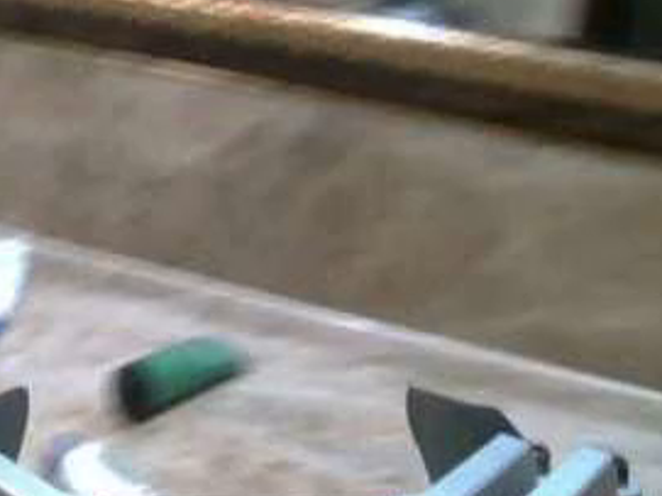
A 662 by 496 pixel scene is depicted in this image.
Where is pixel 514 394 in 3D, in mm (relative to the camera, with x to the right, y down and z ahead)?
(121, 74, 586)

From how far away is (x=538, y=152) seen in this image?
0.595 meters

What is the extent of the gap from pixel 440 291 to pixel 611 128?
14.4 cm

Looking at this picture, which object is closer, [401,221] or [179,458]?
[179,458]

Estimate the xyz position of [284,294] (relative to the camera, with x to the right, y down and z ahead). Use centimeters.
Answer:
(-3.8, 2.7, 63.3)

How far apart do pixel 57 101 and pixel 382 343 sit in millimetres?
293

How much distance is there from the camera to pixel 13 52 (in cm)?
61.3

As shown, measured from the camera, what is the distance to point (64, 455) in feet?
1.446

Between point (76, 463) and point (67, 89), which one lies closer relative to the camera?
point (76, 463)

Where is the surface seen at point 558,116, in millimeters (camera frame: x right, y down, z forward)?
(153, -70, 586)

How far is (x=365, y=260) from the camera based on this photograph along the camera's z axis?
2.037ft

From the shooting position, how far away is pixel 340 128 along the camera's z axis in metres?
0.604

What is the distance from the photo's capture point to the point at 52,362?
0.510m

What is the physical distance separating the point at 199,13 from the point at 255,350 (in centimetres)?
19.2

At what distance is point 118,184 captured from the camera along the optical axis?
2.058 ft

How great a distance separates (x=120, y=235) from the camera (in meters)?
0.636

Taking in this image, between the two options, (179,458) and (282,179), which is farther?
(282,179)

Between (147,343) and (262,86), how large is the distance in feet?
0.556

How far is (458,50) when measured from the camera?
1.888 feet

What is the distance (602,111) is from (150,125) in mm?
325

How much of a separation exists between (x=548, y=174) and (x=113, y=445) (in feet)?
1.097
